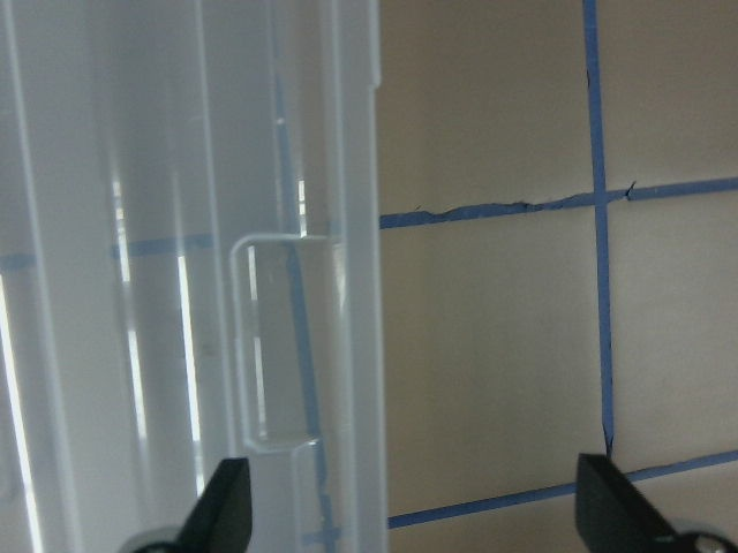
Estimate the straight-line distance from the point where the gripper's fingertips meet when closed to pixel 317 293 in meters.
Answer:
0.243

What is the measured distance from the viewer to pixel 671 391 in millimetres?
450

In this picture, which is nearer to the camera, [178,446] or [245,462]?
[245,462]

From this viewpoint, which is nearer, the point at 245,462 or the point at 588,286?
the point at 245,462

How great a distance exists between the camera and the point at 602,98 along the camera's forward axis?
0.404m

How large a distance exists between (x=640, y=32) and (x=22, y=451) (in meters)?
0.546

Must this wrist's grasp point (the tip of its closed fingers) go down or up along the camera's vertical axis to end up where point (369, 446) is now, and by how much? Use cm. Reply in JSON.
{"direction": "down", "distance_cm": 7.5}

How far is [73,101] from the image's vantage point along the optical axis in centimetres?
34.8

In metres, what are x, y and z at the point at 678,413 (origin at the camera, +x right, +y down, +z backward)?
(0.259, 0.120, -0.454)

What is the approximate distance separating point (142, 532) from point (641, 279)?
0.434m

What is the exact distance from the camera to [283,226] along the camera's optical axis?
38.1cm

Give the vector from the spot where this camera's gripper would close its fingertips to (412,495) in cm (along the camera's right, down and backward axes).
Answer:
(1.8, 11.9, -26.7)

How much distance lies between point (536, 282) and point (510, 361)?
6.6cm

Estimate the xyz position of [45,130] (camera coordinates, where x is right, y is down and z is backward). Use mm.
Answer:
(-217, -93, -348)

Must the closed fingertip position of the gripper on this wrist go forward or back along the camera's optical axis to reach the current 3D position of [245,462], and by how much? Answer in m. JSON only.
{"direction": "back", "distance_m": 0.019}

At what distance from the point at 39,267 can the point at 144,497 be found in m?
0.182

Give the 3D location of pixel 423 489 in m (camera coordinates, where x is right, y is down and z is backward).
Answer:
(0.038, 0.174, -0.427)

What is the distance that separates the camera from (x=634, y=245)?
42.6cm

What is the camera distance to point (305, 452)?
1.338 feet

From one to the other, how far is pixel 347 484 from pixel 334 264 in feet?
0.571

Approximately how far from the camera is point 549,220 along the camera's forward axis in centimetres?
41.2

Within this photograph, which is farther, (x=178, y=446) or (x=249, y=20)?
(x=178, y=446)

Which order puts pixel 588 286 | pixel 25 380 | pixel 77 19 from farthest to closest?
1. pixel 588 286
2. pixel 25 380
3. pixel 77 19

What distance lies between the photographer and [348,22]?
368mm

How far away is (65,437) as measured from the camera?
37.8 cm

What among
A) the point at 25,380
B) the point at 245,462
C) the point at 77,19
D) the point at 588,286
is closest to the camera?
the point at 245,462

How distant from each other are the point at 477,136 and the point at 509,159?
30mm
